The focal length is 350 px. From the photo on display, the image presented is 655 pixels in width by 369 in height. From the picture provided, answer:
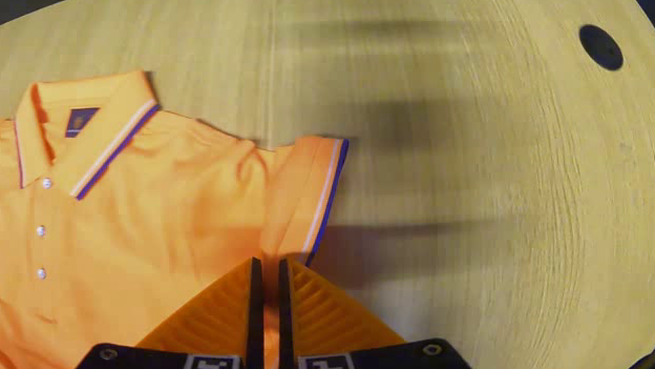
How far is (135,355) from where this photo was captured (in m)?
0.066

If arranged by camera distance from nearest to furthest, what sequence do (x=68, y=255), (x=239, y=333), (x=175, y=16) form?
(x=239, y=333) < (x=68, y=255) < (x=175, y=16)

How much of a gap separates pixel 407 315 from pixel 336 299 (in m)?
0.110

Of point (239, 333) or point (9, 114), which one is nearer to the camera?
point (239, 333)

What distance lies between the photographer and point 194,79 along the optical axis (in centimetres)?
24.3

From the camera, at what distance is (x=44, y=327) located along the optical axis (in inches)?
7.53

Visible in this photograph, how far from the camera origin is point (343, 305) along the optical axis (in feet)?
0.370

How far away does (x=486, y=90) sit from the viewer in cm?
23.2

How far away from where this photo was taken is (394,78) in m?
0.238

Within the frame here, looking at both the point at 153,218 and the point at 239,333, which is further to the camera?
the point at 153,218

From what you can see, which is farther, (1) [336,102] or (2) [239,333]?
(1) [336,102]

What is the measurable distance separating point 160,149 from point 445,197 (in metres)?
0.207

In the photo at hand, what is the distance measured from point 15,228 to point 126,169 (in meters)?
0.146

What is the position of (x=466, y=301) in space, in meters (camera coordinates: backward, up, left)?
(-0.202, -0.091, -0.095)

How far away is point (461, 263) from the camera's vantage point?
20.9cm

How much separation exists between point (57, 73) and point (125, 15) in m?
0.106

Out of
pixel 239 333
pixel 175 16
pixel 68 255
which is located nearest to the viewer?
pixel 239 333

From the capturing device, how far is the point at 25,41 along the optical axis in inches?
10.52

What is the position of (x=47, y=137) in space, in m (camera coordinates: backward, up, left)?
(-0.233, 0.037, 0.258)

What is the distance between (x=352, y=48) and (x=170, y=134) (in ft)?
0.527

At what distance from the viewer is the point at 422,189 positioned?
0.721 feet

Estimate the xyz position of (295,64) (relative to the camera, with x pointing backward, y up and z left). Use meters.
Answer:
(-0.243, 0.104, 0.023)

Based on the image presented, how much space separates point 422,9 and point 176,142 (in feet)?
0.789
